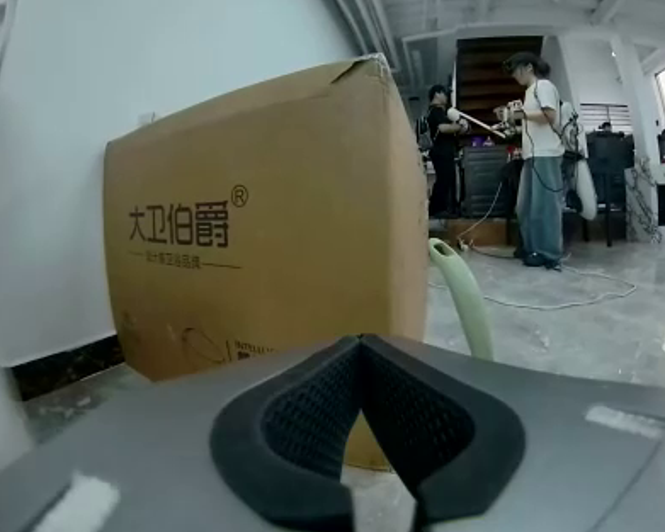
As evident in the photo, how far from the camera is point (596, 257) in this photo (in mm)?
1380

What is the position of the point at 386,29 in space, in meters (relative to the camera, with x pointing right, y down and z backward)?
(0.523, -2.478, -1.943)

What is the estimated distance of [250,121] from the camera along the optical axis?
0.344 metres

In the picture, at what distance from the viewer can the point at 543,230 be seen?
1422 mm

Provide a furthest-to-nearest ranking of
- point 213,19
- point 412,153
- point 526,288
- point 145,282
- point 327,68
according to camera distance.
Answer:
point 526,288 → point 213,19 → point 145,282 → point 412,153 → point 327,68

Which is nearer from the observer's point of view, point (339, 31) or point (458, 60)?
point (339, 31)

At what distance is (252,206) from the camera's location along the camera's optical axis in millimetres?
370

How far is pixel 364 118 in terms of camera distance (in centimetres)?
28.8

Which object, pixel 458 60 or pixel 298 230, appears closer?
pixel 298 230

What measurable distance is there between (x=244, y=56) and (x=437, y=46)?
9.510ft

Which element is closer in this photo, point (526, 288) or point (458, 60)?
point (526, 288)

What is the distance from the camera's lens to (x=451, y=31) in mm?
2021

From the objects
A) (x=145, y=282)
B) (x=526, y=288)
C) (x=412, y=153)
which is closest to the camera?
(x=412, y=153)

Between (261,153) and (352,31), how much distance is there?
3.056 meters

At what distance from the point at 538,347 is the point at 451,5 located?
336.7 centimetres

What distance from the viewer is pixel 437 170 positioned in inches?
106.68

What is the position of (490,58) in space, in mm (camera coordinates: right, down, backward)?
(2142, -2769, -2348)

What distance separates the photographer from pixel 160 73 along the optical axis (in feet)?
2.107

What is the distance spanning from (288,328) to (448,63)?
4.131 meters

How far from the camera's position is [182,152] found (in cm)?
41.1

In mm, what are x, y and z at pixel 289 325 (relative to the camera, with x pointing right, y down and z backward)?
(-64, 90, -391)

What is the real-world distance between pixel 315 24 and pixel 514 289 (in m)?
2.351

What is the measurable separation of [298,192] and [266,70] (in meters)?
1.256
